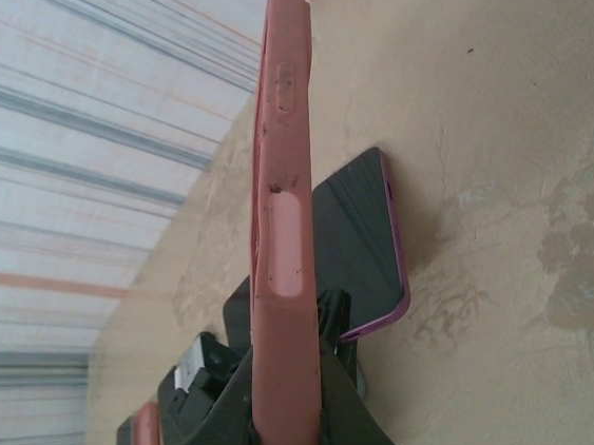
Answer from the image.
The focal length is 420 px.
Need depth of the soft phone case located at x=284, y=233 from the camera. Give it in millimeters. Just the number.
74
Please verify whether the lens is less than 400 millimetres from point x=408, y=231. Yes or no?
Yes
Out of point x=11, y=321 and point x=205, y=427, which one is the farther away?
point x=11, y=321
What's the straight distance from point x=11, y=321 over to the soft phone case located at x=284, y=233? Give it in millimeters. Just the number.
877
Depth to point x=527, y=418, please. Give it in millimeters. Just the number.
199
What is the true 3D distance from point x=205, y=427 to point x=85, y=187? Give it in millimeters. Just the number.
573
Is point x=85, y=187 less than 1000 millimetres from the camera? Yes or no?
Yes
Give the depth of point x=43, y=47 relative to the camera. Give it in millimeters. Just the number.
407
